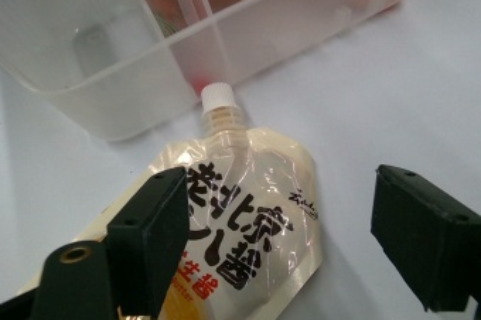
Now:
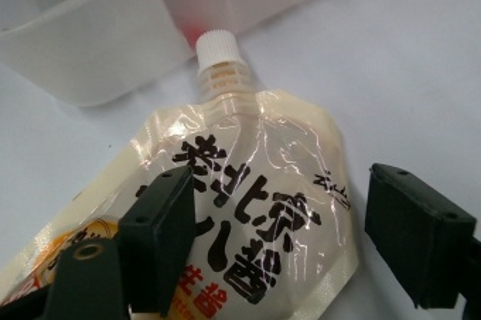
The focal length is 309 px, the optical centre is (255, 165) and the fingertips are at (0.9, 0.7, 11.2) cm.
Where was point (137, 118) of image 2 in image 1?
[154, 150]
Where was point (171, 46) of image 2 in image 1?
[182, 94]
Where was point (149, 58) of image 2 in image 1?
[164, 104]
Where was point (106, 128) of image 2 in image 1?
[128, 158]
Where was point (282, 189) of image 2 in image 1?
[264, 204]
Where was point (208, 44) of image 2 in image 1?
[210, 93]
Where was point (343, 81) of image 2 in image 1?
[317, 120]
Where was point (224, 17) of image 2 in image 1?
[223, 72]
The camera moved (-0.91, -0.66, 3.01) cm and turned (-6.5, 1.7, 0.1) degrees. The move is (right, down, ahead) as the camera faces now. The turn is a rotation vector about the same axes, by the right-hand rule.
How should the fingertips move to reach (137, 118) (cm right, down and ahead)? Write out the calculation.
In image 1: (154, 150)
Lens distortion: small
With the camera's turn undone = (154, 150) rotated by (6.5, -1.7, -0.1) degrees = (142, 114)
Shift in x = 142 - 137 = 5 px, too small to triangulate
Depth ≈ 13.5 cm
Right of the camera = (x - centre x) · depth / focal length = (137 - 255) · 13.5 / 309 = -5.2 cm
Down from the camera = (y - centre y) · depth / focal length = (118 - 165) · 13.5 / 309 = -2.1 cm
From the fingertips = (right, down, depth) - fingertips = (-5.2, -2.1, 13.5) - (0.9, 0.7, 11.2) = (-6.1, -2.8, 2.3) cm
Between the fingers? no
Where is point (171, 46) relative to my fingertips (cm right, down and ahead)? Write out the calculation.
In image 1: (182, 94)
Lens distortion: small
With the camera's turn undone = (182, 94) rotated by (6.5, -1.7, -0.1) degrees = (169, 55)
Shift in y = 55 - 46 = 9 px, too small to triangulate
Depth ≈ 12.4 cm
Right of the camera = (x - centre x) · depth / focal length = (171 - 255) · 12.4 / 309 = -3.4 cm
Down from the camera = (y - centre y) · depth / focal length = (46 - 165) · 12.4 / 309 = -4.8 cm
From the fingertips = (right, down, depth) - fingertips = (-3.4, -4.8, 12.4) - (0.9, 0.7, 11.2) = (-4.3, -5.5, 1.2) cm
Between the fingers? no
